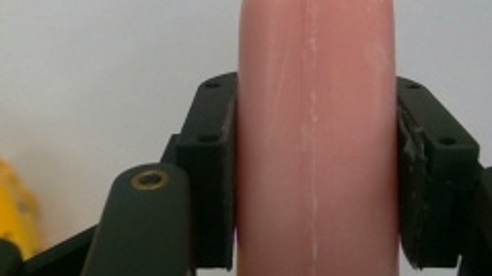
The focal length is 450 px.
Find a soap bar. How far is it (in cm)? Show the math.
Pixel: (318, 174)
Endpoints: (237, 163), (396, 163)
Size in the image = 396 - 237 = 159 px
Real size: about 3.1 cm
Depth = focal length * real size / size in the image = 450 * 3.1 / 159 = 8.8 cm
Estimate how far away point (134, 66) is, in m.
0.261
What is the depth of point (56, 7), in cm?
27.2
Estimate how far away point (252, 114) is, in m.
0.086
